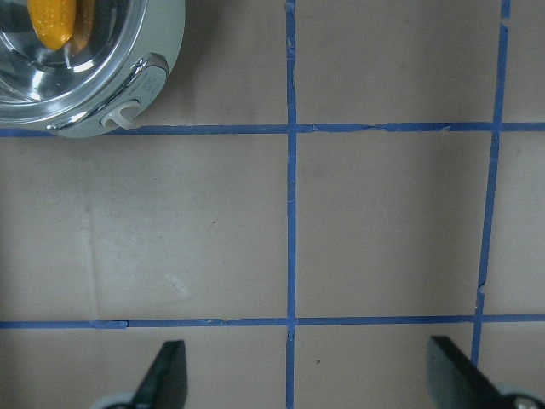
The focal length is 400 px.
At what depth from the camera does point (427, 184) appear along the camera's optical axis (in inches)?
18.42

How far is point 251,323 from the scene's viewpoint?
1.637 ft

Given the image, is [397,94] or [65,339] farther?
[65,339]

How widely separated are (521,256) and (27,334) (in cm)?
62.6

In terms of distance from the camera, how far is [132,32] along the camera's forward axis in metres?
0.308

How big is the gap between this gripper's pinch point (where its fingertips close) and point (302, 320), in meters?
0.351

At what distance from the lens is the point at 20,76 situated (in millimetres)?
381

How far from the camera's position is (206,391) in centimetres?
51.7

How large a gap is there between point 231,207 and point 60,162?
0.672ft

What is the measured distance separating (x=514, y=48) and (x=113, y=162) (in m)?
0.471

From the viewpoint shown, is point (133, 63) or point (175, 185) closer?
point (133, 63)

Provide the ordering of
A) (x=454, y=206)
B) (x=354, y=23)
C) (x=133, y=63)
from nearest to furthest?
(x=133, y=63), (x=354, y=23), (x=454, y=206)

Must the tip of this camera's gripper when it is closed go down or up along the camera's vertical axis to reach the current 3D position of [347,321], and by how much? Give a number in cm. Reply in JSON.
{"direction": "down", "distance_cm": 9.0}

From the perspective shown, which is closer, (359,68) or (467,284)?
(359,68)

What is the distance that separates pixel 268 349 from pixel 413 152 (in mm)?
301

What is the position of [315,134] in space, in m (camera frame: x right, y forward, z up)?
(0.047, 0.456, 0.081)

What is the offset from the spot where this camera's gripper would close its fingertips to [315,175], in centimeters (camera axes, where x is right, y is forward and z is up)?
(3.7, 30.5, 9.1)

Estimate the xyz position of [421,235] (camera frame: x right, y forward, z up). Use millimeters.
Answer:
(179, 480, -38)

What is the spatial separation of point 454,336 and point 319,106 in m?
0.336

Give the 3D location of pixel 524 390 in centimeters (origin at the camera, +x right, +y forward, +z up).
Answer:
(32.9, 51.8, -24.5)

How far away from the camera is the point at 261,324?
499 mm

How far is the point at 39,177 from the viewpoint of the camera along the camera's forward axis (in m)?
0.463

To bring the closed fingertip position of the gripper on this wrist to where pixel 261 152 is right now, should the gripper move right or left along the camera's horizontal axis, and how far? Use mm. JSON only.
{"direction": "left", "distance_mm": 27}

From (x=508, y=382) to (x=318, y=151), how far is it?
397mm

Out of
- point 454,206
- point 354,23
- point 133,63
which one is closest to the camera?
point 133,63

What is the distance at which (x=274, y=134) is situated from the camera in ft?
1.495

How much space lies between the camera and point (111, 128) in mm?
375
